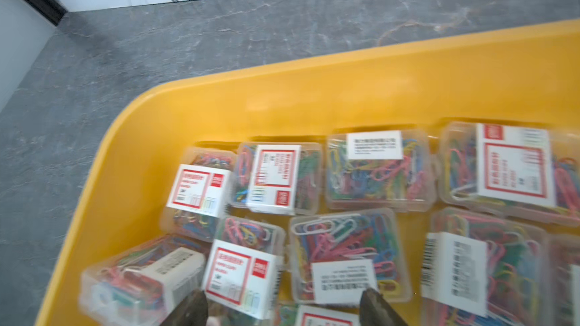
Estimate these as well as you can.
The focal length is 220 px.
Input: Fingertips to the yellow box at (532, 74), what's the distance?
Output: 171 mm
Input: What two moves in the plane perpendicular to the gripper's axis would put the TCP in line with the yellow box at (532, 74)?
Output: right 135 mm, up 78 mm
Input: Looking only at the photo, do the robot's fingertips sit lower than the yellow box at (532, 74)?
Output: yes
